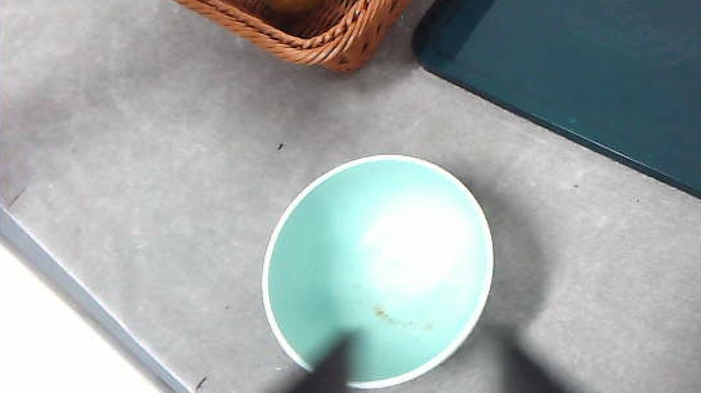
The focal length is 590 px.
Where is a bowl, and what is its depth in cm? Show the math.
Location: (381, 250)
Edges: (353, 336), (419, 159)
Size in the image = sqrt((419 - 353)**2 + (336 - 159)**2) = 189 px
True size ~ 10.7 cm
Depth = focal length * true size / size in the image = 590 * 10.7 / 189 = 33.4 cm
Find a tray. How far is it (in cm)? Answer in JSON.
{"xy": [665, 46], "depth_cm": 35.8}
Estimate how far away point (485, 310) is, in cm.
32.7
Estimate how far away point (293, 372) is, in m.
0.334
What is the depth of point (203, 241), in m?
0.387
